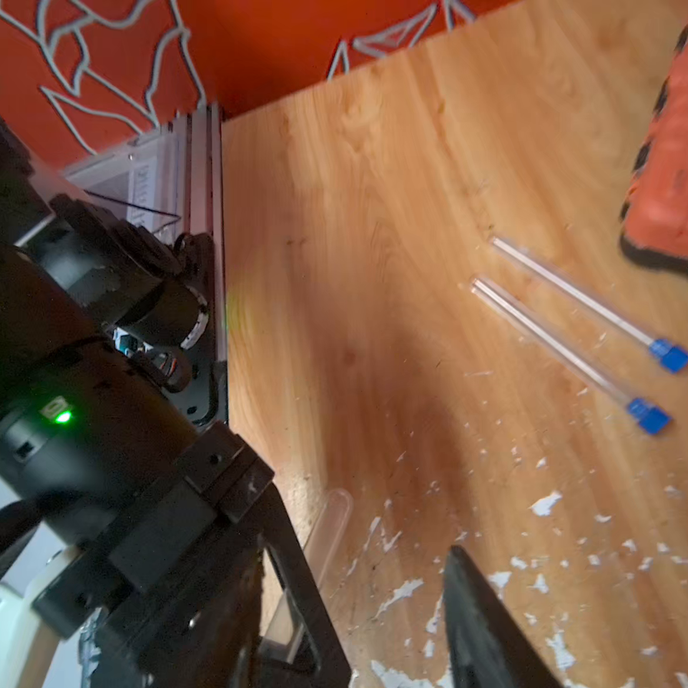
Suppose a robot must pull the blue stopper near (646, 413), not push it, so it lines up with the image centre. Which side of the blue stopper should the gripper hold, left or right? -> left
If I draw an arrow from the test tube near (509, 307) to the gripper, does it point right or left? -> left
If a scanner read the photo column by column starting from the left, which would it reach first: the blue stopper or the test tube? -> the test tube
